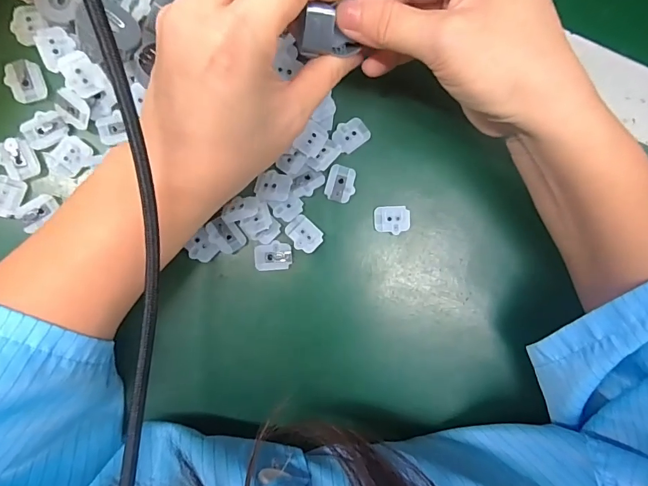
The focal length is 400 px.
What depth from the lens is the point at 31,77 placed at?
23.2cm

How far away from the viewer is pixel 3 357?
177 millimetres

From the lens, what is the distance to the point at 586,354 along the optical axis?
20.0 cm

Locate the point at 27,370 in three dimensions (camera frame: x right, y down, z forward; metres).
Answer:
(-0.123, 0.053, 0.179)

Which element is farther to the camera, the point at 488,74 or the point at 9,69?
the point at 9,69

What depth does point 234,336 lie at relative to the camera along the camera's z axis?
0.243 metres

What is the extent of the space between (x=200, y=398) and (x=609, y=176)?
0.791 feet

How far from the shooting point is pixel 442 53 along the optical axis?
0.533 ft

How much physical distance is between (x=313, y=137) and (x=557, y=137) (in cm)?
12.5

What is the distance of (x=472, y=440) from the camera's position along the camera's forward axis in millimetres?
227

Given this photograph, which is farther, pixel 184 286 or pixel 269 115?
pixel 184 286

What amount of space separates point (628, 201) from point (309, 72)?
0.527ft

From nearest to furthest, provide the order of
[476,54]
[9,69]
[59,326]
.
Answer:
[476,54] < [59,326] < [9,69]

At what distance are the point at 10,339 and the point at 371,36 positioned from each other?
202 mm

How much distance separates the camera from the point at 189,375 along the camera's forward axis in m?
0.239

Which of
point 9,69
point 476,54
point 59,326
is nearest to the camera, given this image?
point 476,54

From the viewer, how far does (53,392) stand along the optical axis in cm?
19.0

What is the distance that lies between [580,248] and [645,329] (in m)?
0.048

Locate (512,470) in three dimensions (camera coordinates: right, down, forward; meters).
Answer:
(0.098, 0.118, 0.202)

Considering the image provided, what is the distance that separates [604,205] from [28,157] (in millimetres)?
296

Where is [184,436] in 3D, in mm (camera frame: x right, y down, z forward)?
(-69, 97, 208)

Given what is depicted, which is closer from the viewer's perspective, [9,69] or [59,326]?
[59,326]

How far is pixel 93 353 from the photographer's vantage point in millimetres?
199
